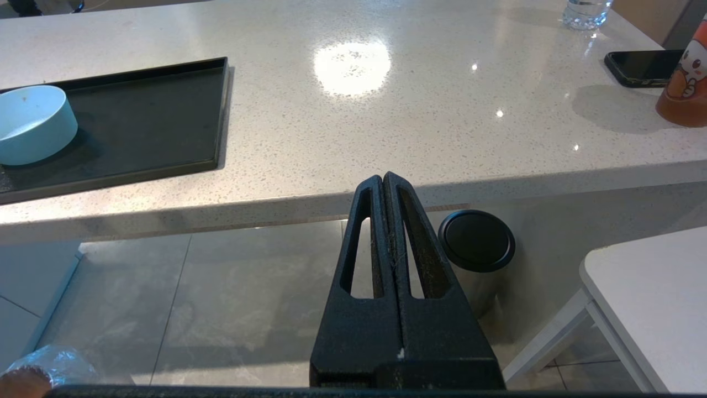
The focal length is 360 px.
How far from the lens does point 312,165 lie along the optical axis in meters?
0.415

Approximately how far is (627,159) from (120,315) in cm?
142.1

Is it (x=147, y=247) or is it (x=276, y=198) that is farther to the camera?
(x=147, y=247)

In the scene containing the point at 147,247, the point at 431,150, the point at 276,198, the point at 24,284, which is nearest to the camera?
the point at 276,198

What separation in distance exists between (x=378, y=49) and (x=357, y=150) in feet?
0.817

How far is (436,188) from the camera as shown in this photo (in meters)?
0.388

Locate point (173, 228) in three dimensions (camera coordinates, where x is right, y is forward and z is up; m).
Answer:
(-0.211, 0.404, -0.029)

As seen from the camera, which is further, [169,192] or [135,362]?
[135,362]

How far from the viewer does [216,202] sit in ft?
1.262

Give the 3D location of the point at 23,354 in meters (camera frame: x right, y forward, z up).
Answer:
(-0.983, 1.029, -0.443)

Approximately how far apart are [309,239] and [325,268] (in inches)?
5.54

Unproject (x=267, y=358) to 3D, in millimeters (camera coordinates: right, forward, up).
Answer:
(-271, 1070, -471)

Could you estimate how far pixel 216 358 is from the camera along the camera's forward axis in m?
1.080

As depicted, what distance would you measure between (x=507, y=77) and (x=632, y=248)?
281 mm

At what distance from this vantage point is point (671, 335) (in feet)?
1.215

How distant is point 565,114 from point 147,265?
139.5 cm

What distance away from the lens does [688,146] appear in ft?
1.327

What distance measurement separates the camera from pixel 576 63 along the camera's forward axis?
52.3 centimetres

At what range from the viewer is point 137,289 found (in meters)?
1.239

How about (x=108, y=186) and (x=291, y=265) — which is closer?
(x=108, y=186)

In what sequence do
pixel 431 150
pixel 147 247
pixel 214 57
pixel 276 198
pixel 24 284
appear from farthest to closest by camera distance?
pixel 147 247, pixel 24 284, pixel 214 57, pixel 431 150, pixel 276 198

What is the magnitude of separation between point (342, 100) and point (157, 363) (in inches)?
41.37

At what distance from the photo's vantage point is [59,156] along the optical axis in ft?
1.458
